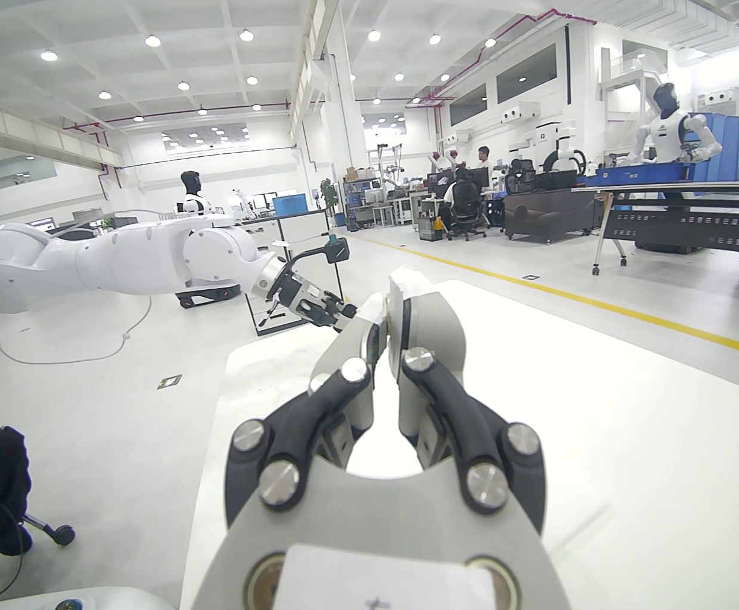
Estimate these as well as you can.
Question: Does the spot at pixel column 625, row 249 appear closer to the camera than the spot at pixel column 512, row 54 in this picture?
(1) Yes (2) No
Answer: 1

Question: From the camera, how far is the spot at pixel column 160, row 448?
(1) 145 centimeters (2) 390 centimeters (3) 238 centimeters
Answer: 1

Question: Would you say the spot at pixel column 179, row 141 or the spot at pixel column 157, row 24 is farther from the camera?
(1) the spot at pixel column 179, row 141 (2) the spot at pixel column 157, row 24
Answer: 1

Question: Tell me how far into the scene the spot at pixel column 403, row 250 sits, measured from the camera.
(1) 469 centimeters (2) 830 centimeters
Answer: 1

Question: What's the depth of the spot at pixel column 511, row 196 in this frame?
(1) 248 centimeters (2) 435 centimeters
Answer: 2

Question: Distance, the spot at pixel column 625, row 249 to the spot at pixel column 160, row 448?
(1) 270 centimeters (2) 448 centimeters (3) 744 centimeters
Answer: 2

